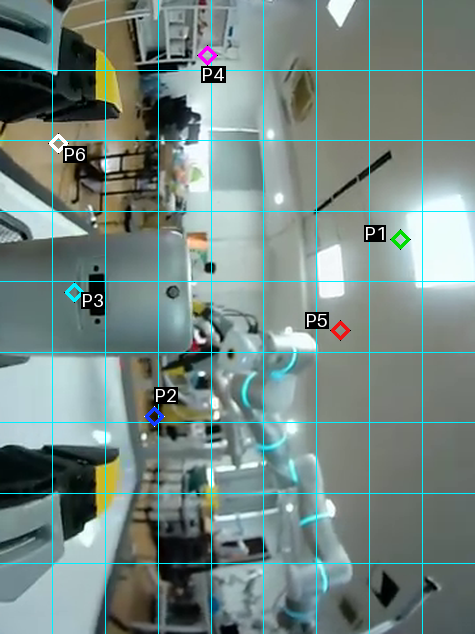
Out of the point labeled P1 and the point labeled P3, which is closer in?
the point labeled P3
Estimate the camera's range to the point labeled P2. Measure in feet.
about 14.7 ft
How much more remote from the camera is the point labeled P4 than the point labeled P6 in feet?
about 5.5 ft
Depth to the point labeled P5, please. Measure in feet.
about 10.5 ft
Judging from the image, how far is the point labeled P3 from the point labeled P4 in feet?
about 17.1 ft
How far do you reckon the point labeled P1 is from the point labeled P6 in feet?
about 9.2 ft
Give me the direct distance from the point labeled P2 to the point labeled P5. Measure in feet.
about 11.0 ft
